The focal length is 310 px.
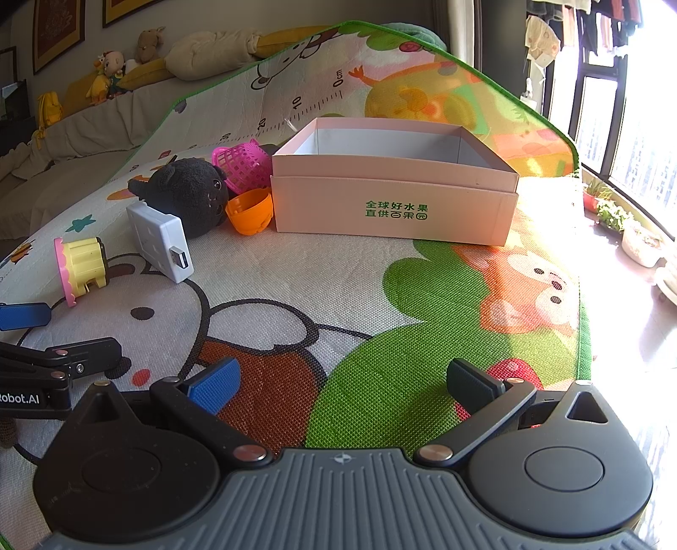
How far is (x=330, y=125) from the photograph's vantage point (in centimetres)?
37.9

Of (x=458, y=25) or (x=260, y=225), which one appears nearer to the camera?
(x=260, y=225)

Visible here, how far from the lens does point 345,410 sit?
139mm

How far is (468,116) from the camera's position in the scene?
421 mm

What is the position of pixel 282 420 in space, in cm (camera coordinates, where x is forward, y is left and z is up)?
(13.5, 2.8, -6.2)

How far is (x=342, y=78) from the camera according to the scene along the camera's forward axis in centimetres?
51.1

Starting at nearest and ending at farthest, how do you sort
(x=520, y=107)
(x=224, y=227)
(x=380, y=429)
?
(x=380, y=429), (x=224, y=227), (x=520, y=107)

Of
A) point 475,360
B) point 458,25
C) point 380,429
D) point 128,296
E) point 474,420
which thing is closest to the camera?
point 474,420

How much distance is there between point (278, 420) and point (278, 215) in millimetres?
174

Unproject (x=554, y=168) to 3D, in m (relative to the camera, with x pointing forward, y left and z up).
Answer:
(0.349, -0.300, 0.165)

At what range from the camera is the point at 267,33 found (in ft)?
3.339

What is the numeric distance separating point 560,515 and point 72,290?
0.917ft

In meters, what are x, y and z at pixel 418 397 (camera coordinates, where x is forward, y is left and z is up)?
(0.144, -0.037, -0.055)

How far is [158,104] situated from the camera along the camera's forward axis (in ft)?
3.481

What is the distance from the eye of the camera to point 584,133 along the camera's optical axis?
209.5 centimetres

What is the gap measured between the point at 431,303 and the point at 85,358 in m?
0.211

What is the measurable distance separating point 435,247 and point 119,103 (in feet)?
5.515

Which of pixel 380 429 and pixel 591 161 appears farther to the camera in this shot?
pixel 591 161

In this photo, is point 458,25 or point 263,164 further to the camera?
point 458,25

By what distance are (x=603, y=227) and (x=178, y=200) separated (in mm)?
2292

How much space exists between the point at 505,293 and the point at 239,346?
0.595 feet

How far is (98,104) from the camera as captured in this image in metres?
1.086

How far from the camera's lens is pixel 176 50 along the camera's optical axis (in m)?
0.877
